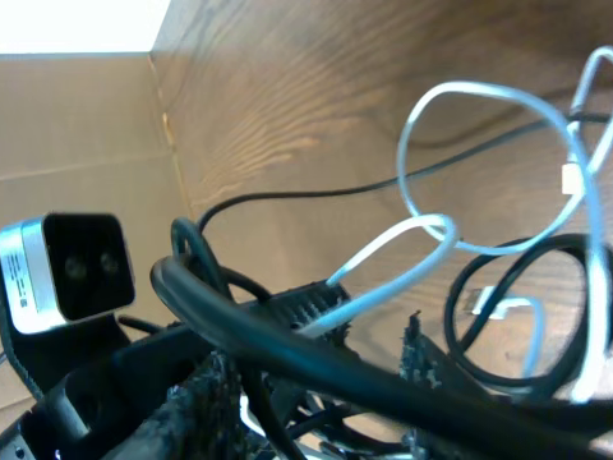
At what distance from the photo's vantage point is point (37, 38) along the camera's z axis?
2.434ft

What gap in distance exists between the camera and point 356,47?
1.200 ft

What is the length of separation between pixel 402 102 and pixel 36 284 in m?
0.286

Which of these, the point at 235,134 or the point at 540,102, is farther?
the point at 235,134

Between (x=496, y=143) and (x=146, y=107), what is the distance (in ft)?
2.527

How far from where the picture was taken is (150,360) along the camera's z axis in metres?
0.136

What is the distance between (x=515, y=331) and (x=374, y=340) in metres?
0.170

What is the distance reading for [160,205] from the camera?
2.809 ft

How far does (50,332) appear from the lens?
0.533 feet

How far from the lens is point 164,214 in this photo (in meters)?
0.859

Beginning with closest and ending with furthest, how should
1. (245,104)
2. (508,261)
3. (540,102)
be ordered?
1. (540,102)
2. (508,261)
3. (245,104)

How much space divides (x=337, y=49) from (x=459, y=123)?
0.151 metres

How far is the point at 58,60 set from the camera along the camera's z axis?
2.581ft

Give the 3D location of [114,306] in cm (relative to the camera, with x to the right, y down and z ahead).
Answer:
(-7.9, 3.1, 17.1)

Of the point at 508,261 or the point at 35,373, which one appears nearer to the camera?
the point at 35,373

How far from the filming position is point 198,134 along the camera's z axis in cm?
74.1

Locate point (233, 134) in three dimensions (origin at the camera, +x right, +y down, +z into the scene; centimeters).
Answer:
(-11.0, -14.3, 62.2)

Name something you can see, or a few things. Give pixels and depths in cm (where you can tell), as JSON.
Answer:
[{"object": "cardboard wall", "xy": [28, 142], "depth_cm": 74.9}, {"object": "white cable", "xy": [431, 260]}]
